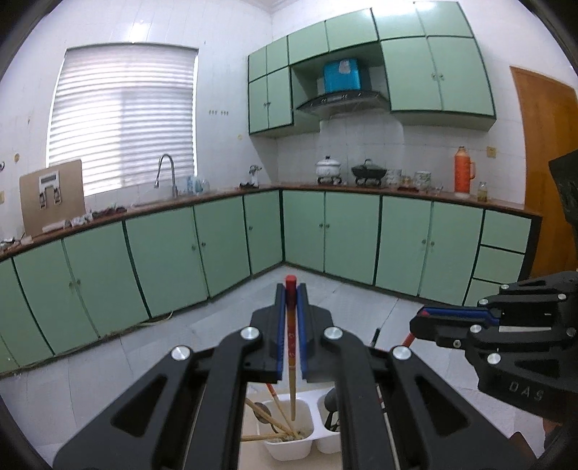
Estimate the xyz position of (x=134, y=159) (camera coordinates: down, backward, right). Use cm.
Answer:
(-65.0, -144.9, -131.6)

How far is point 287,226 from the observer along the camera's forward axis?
211.5 cm

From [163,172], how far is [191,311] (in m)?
1.213

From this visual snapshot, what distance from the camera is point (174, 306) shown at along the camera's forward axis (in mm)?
1377

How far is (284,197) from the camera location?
2.051m

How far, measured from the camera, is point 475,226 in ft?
3.379

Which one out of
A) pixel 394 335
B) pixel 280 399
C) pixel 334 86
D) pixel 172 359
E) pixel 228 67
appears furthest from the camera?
pixel 228 67

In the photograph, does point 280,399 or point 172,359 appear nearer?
point 172,359

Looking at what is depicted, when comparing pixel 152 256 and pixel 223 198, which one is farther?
pixel 223 198

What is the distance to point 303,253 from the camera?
81.24 inches

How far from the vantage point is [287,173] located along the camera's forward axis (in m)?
2.687

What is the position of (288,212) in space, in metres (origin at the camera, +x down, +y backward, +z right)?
(-0.234, -2.062, -0.021)

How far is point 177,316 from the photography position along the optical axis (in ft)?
4.552

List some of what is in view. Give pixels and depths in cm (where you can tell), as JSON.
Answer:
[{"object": "red-topped chopstick", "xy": [291, 336]}, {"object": "white utensil holder", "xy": [289, 448]}, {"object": "orange thermos", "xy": [464, 174], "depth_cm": 110.0}, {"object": "faucet", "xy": [174, 184], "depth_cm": 165.3}]

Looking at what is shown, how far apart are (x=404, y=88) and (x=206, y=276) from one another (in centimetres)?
199.8

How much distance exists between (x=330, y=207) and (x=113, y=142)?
1910 millimetres

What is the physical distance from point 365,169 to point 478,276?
3.836 feet

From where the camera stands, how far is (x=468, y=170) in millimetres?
1082
